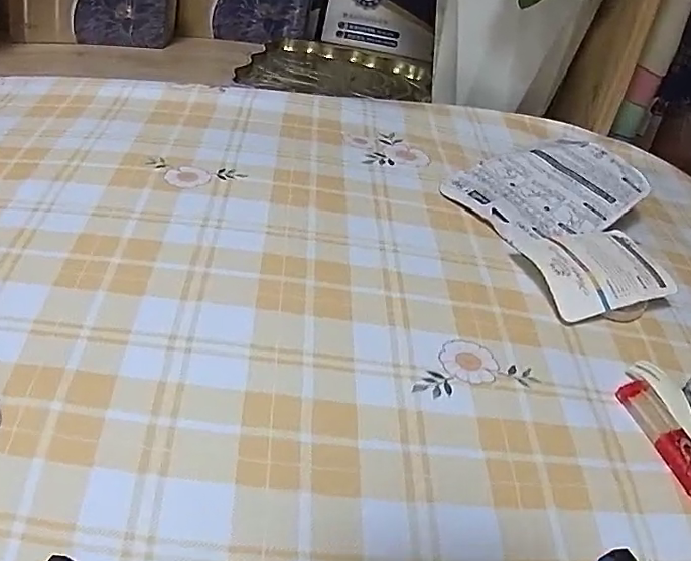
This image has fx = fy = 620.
Question: Can you tell if the spot at pixel (289, 78) is closer to the camera than the spot at pixel (393, 257)?
[a] No [b] Yes
Answer: [a] No

Question: Can you tell if the spot at pixel (297, 250) is closer to the camera than the spot at pixel (95, 360)?
[a] Yes [b] No
Answer: [b] No

Question: Can you tell if the spot at pixel (353, 79) is closer to the camera than the spot at pixel (112, 429)?
[a] Yes [b] No
Answer: [b] No

Question: How far off is the spot at pixel (394, 72) from whoever took this picture?
[a] 1.241 m [b] 0.453 m [c] 0.750 m
Answer: [c] 0.750 m

